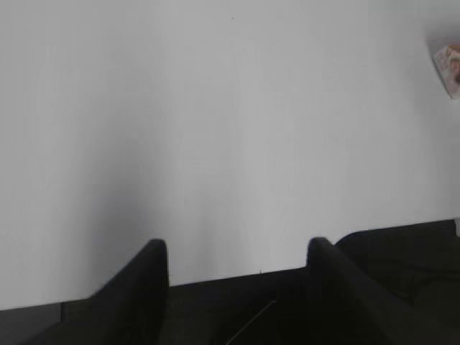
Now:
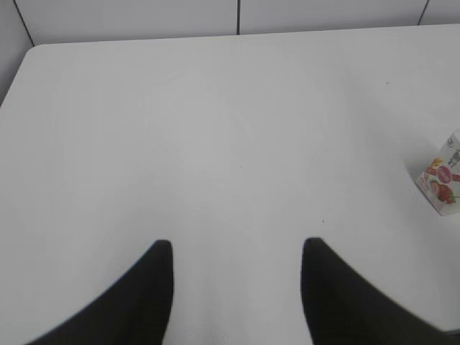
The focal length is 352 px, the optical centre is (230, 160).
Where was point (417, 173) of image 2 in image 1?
[438, 47]
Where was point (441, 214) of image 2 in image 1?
[452, 97]
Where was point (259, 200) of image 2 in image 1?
[250, 80]
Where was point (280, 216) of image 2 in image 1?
[274, 100]
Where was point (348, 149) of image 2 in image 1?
[361, 13]
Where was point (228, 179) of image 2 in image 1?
[215, 52]
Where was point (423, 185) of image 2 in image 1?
[441, 63]
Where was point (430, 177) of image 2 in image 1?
[452, 54]
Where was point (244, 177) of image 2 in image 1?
[233, 49]
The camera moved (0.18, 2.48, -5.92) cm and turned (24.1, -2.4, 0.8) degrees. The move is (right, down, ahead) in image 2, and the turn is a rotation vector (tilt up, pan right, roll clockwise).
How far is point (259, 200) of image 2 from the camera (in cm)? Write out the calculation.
Same point in image 1: (250, 80)
Lens distortion: small
With the camera's turn undone = (250, 80) rotated by (-24.1, 2.4, -0.8) degrees = (265, 230)
Shift in y = 230 - 200 = 30 px
Pixels from centre = 230 - 160 = 70 px
Depth = (focal length × move down - pixels from centre × move ahead) / shift = (352 × 2.48 - 70 × (-5.92)) / 30 = (872.96 - (-414.4)) / 30 = 1287.36 / 30 = 42.9 cm
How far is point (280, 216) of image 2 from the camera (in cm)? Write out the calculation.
Same point in image 1: (274, 100)
Lens distortion: small
With the camera's turn undone = (274, 100) rotated by (-24.1, 2.4, -0.8) degrees = (290, 250)
Shift in y = 250 - 216 = 34 px
Pixels from centre = 250 - 160 = 90 px
Depth = (focal length × move down - pixels from centre × move ahead) / shift = (352 × 2.48 - 90 × (-5.92)) / 34 = (872.96 - (-532.8)) / 34 = 1405.76 / 34 = 41.3 cm
